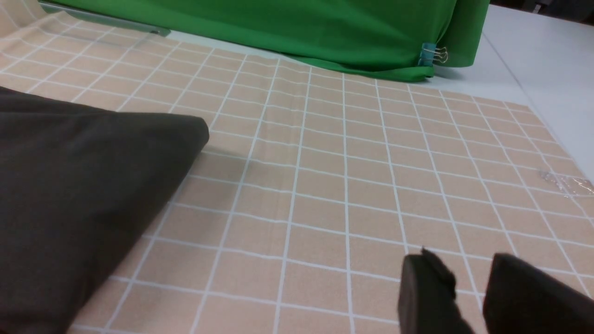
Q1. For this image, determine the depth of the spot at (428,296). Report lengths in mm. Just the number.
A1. 88

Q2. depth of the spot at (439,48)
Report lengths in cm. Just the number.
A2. 59.2

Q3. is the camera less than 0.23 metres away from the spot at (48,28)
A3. No.

